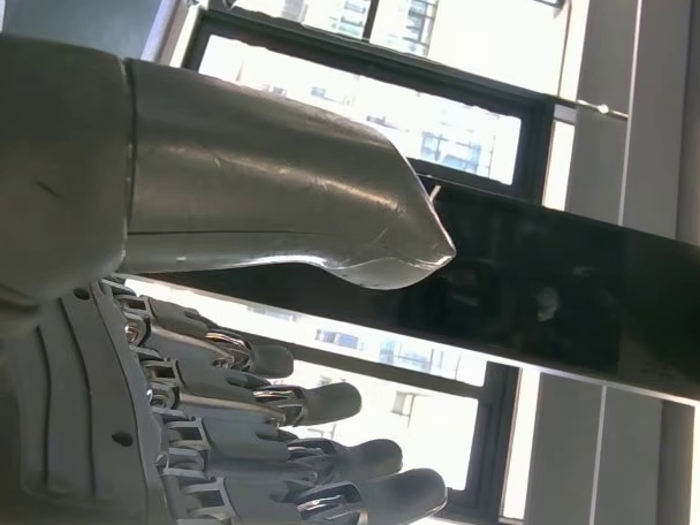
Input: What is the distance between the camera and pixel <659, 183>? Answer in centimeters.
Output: 282.3 centimeters
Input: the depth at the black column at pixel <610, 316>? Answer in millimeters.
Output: 434 millimeters
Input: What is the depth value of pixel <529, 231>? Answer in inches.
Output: 17.5 inches
